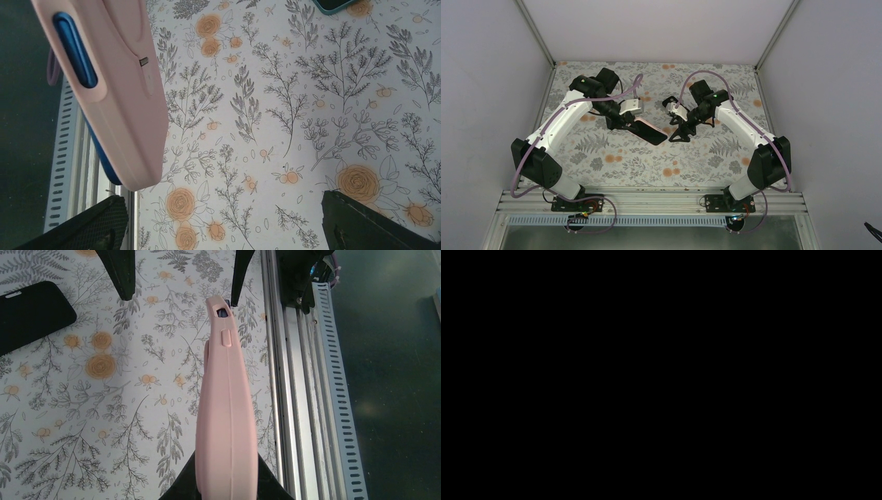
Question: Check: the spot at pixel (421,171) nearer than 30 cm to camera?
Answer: yes

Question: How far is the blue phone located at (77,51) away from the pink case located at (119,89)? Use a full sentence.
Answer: Measured point to point, the blue phone located at (77,51) and the pink case located at (119,89) are 1.5 cm apart.

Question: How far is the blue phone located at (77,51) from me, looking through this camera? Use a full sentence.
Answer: The estimated depth of the blue phone located at (77,51) from the camera is 5.9 cm.

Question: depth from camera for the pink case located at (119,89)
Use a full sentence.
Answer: The pink case located at (119,89) sits 6.8 cm from the camera.

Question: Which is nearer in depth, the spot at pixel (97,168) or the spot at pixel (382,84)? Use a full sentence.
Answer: Of the spot at pixel (97,168) and the spot at pixel (382,84), nearest the camera position is the spot at pixel (382,84).

